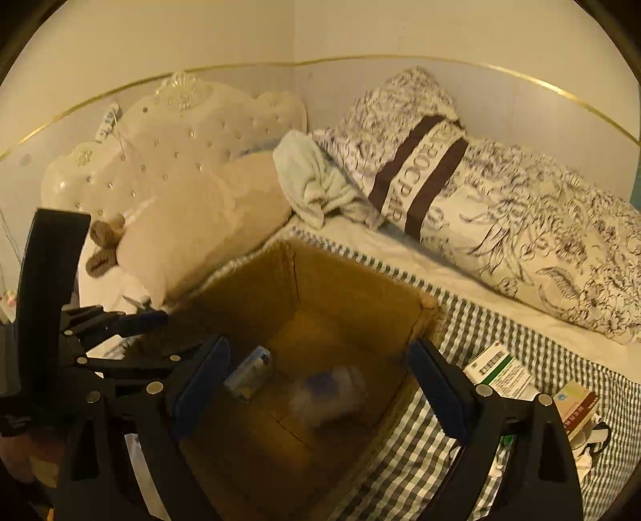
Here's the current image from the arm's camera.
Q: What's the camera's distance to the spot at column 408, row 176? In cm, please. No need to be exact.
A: about 45 cm
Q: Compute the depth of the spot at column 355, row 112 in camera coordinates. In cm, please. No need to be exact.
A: about 82 cm
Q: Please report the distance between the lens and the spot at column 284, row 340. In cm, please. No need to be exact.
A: about 37 cm
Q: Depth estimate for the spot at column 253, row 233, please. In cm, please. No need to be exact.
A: about 54 cm
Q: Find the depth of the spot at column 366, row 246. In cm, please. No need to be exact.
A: about 58 cm
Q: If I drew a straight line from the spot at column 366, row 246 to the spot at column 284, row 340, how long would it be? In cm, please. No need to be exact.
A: about 32 cm
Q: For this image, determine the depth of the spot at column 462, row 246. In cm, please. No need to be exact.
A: about 42 cm
